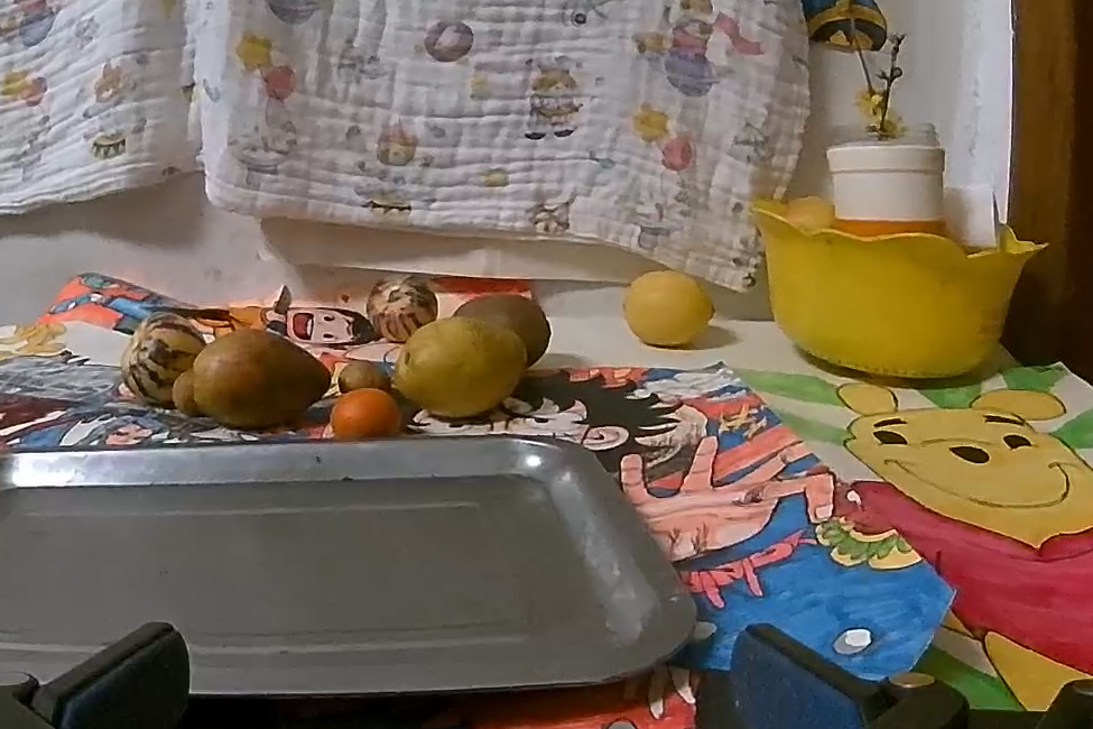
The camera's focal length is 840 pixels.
1. Can I get the width of the round yellow fruit near 670,311 in centimetres?
6.0 cm.
2. From the camera's point of view, which is nearer: the grey rectangular metal tray near 478,559 or the round yellow fruit near 670,311?
The grey rectangular metal tray.
3. Could you tell me how far apart the round yellow fruit near 670,311 and the grey rectangular metal tray near 478,559 really are in centimetres?
33.2 cm.
